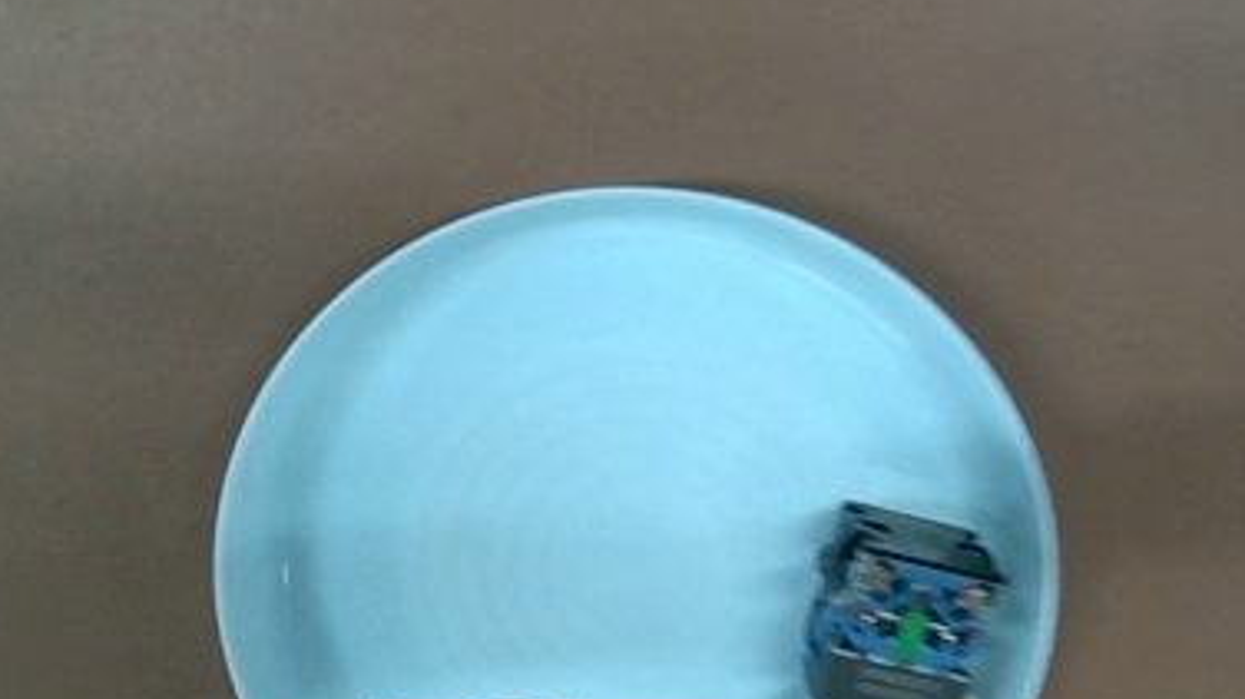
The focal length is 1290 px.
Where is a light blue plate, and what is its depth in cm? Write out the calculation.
Pixel: (544, 468)
Edges: (225, 488), (1043, 482)
Size in pixels = sqrt((1043 - 225)^2 + (488 - 482)^2) = 818 px
True size ≈ 17.5 cm
Distance from the camera = focal length * true size / size in pixels = 1290 * 17.5 / 818 = 27.6 cm
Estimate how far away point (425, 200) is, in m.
0.277
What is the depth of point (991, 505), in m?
0.289
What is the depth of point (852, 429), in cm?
28.8
